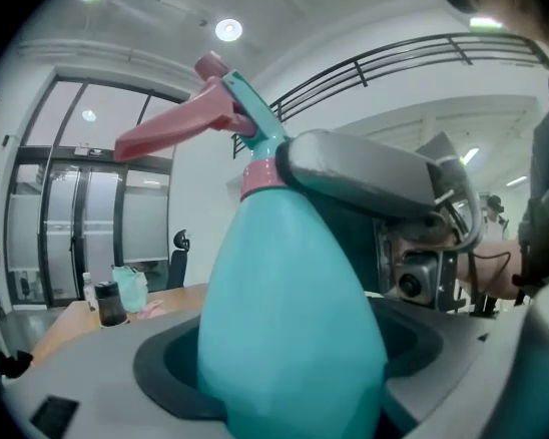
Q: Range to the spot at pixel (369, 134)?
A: It's about 127.9 cm away.
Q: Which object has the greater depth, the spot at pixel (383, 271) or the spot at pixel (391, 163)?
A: The spot at pixel (383, 271) is the more distant one.
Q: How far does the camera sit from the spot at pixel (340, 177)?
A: It's 5.4 cm away.
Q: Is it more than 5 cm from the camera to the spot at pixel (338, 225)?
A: Yes
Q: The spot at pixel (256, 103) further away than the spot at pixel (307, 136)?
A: Yes
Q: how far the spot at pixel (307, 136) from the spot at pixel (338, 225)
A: Straight line: 6.1 cm.
